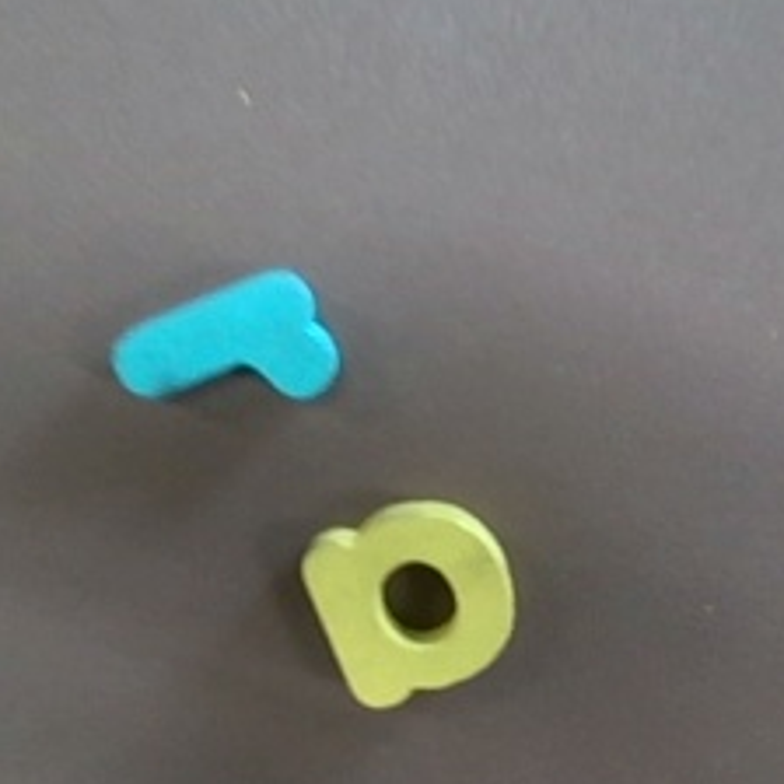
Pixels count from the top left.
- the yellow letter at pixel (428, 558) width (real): 1.0 inches
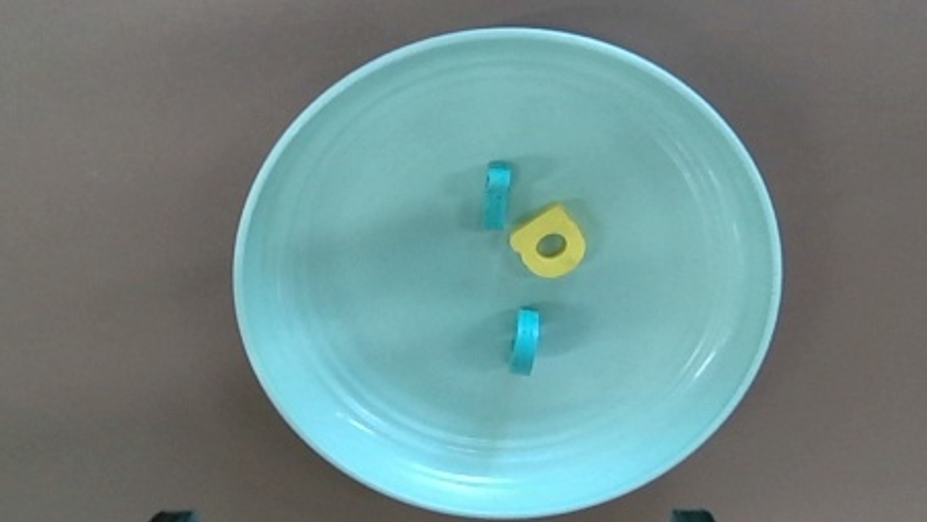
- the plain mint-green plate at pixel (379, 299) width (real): 7.7 inches
